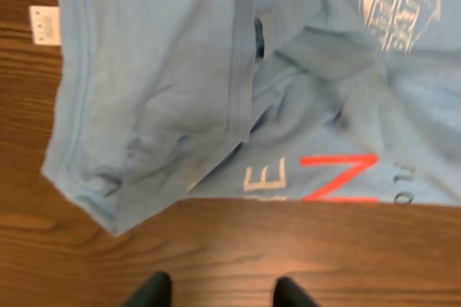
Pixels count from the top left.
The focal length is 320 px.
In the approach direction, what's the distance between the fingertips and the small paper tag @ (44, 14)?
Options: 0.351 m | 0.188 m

0.188 m

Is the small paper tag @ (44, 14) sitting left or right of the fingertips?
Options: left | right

left

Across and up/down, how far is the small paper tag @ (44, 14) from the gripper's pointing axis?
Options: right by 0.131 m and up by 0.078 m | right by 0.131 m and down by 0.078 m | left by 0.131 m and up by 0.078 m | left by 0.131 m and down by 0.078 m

left by 0.131 m and up by 0.078 m

